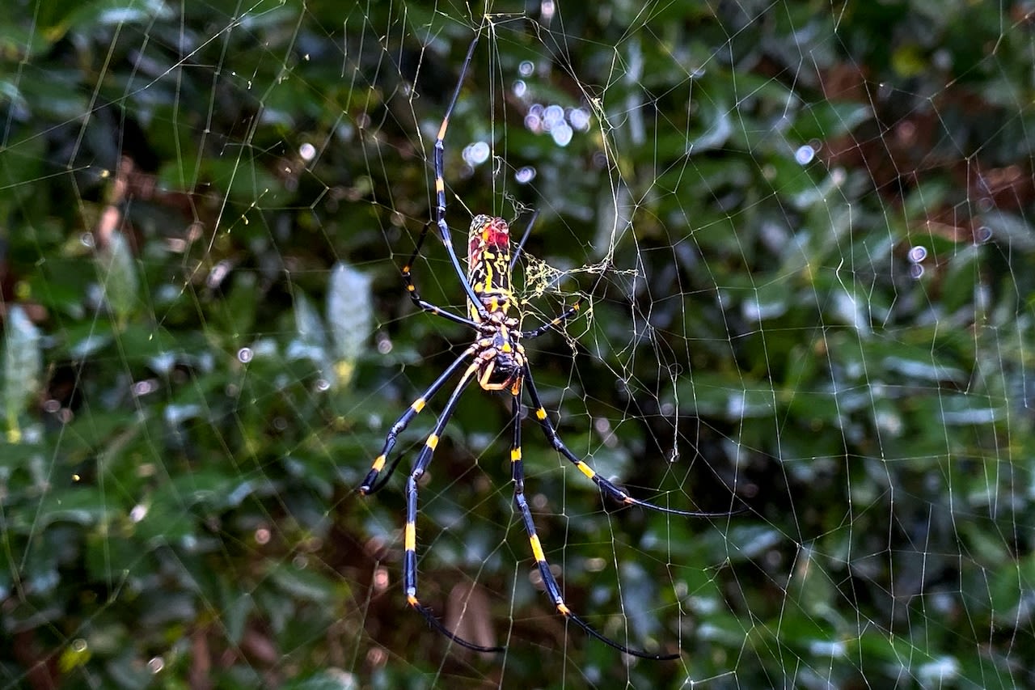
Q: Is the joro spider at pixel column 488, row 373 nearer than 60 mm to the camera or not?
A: No.
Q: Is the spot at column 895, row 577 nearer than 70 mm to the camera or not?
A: No.
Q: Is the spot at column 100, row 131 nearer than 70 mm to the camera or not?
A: No.
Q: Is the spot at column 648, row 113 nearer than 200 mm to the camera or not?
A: Yes.
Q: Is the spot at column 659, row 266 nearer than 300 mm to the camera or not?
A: Yes.
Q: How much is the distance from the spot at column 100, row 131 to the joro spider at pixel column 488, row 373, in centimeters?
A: About 6.2 cm apart.
